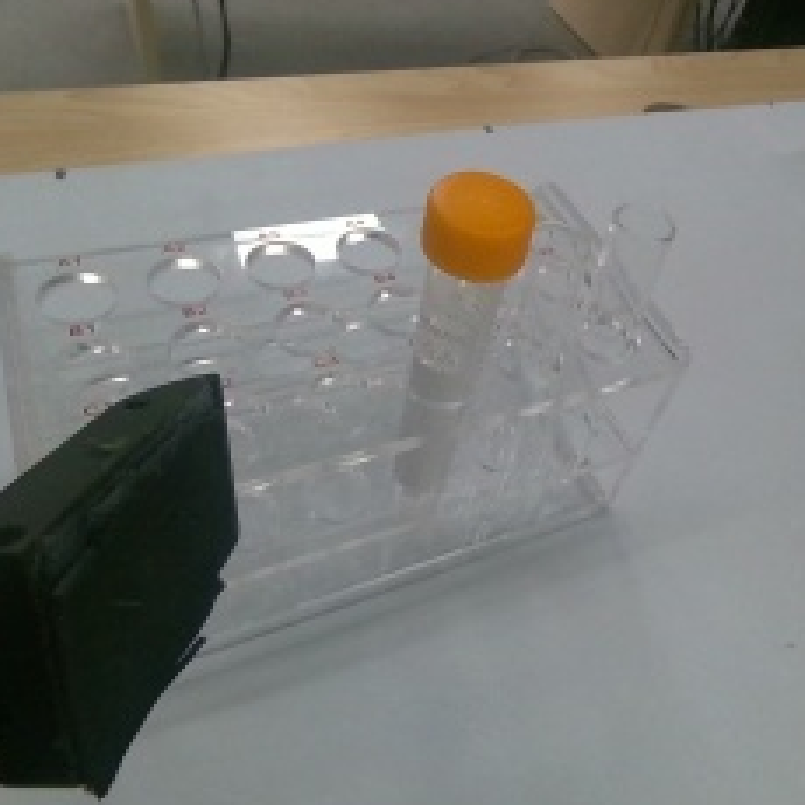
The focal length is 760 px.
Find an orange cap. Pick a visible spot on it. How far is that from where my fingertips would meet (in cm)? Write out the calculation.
Where the fingertips would meet: pixel (564, 409), depth ≈ 11.2 cm
Orange cap: pixel (477, 208), depth ≈ 14.0 cm
Forward = object depth - fingertip depth = 14.0 - 11.2 = 2.8 cm
Right of the fingertips ≈ -1.3 cm
Down from the fingertips ≈ -3.7 cm
Distance = sqrt(forward^2 + right^2 + down^2) = sqrt(2.8^2 + (-1.3)^2 + (-3.7)^2) = 4.8 cm
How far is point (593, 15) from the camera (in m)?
2.067
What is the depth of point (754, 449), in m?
0.280
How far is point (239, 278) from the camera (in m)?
0.190
